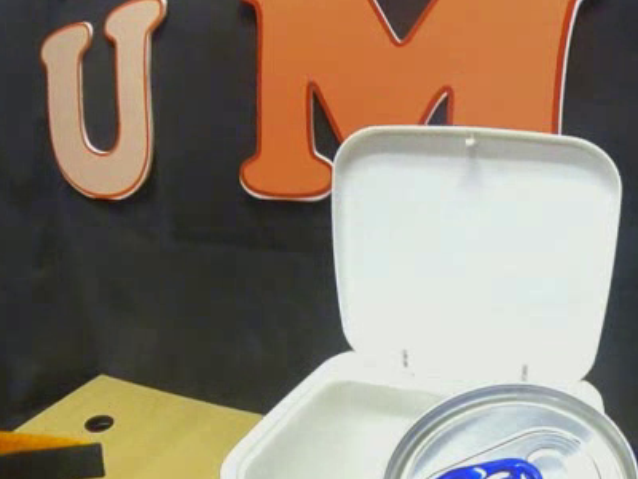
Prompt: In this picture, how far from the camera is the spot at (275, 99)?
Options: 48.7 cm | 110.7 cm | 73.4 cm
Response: 48.7 cm

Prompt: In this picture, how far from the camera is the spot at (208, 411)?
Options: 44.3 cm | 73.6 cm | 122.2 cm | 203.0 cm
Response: 73.6 cm

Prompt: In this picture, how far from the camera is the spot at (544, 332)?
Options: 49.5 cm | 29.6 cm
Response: 29.6 cm

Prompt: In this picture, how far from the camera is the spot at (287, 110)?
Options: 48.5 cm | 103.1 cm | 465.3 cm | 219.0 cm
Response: 48.5 cm

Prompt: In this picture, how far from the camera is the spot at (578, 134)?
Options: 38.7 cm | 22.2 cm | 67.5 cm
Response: 38.7 cm

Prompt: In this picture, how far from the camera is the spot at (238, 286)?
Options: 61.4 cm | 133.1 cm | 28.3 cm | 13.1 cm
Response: 61.4 cm

